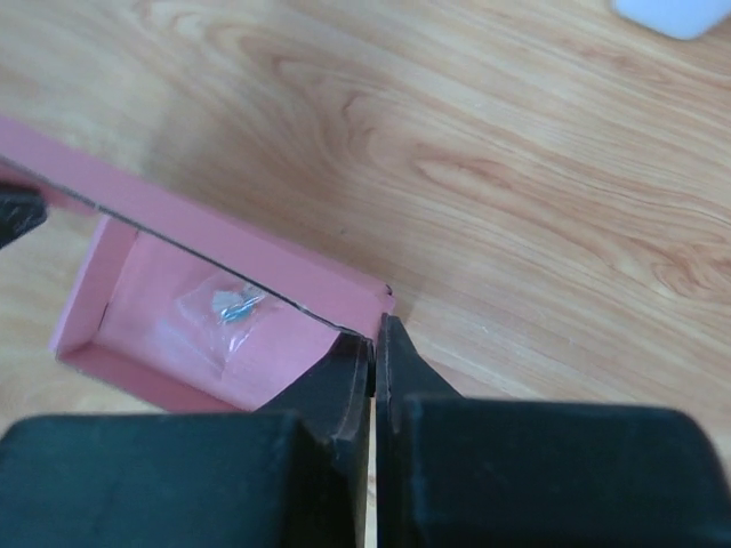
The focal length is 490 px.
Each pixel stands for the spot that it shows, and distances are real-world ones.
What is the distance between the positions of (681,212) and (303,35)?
0.203 m

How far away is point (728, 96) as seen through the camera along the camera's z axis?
9.08 inches

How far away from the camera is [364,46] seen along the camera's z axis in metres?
0.238

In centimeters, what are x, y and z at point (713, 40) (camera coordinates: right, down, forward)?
(16.8, -11.2, 23.0)

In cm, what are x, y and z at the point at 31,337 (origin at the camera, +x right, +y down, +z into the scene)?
(-16.8, 3.2, 24.7)

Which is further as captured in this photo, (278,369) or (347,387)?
(278,369)

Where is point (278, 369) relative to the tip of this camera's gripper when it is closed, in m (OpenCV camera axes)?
(-0.038, 0.028, 0.086)

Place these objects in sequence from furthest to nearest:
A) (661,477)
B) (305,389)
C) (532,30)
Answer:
(532,30) > (305,389) > (661,477)

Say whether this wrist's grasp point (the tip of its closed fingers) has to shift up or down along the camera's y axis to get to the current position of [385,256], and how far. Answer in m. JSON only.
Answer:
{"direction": "up", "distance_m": 0.026}

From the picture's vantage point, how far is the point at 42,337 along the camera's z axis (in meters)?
0.247

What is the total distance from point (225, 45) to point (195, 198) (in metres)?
0.077

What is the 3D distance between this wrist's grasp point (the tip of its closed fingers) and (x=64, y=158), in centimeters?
10.2

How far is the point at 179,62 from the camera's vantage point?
0.242 m

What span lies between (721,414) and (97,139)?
335 mm

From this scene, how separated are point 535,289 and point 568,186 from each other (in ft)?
0.171

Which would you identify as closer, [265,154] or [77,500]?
[77,500]

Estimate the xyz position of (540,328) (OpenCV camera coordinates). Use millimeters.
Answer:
(85, 26, 237)

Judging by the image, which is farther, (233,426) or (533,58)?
(533,58)

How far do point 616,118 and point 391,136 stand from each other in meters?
0.109

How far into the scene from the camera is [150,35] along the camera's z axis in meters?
0.242

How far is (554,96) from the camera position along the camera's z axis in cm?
23.4

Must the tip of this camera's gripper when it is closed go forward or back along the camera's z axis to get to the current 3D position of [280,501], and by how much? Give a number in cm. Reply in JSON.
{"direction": "back", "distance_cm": 11.6}

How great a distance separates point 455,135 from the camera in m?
0.237

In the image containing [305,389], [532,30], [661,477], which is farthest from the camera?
[532,30]

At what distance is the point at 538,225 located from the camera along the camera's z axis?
0.773ft

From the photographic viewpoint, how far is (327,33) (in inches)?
9.39

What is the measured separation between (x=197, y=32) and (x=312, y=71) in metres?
0.061
